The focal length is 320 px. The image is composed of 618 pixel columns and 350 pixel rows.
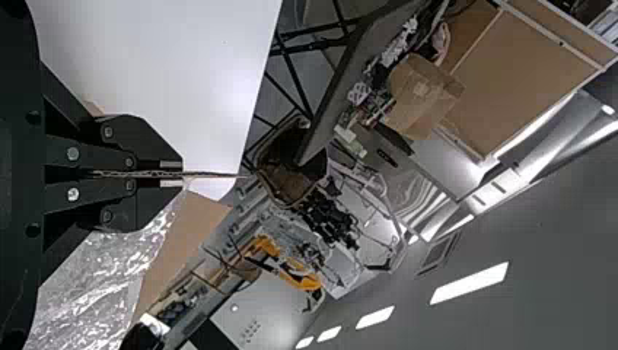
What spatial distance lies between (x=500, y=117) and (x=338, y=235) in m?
1.91

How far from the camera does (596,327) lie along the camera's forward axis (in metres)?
2.00

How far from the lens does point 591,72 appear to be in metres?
2.38

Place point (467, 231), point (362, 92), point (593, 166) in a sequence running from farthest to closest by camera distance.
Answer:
point (467, 231) > point (593, 166) > point (362, 92)

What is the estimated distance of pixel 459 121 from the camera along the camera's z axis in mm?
3260

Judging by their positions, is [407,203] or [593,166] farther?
[407,203]

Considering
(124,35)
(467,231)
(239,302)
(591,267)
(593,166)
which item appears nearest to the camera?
(124,35)

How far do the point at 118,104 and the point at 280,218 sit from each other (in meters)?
4.96

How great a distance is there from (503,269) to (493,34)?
2.35 metres

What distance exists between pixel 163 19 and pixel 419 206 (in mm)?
5124

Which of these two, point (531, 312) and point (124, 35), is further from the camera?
point (531, 312)

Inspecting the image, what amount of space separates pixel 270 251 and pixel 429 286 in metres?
3.38

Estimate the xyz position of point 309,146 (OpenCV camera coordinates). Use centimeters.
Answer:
(0.1, -11.9, 137.7)

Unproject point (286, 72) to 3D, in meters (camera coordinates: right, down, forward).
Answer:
(-0.183, -0.809, 2.504)

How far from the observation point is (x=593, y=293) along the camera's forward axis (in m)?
2.19

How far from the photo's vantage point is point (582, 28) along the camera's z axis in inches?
90.34

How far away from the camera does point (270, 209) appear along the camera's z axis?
16.033 feet

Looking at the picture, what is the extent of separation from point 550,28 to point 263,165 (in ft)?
7.96

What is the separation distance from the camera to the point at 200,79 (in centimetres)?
36.4

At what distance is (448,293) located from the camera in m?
3.98

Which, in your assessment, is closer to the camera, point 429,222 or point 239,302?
point 429,222

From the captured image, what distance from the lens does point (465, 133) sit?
3.29 metres

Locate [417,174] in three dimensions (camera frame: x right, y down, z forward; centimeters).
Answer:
(159.6, 0.6, 465.3)
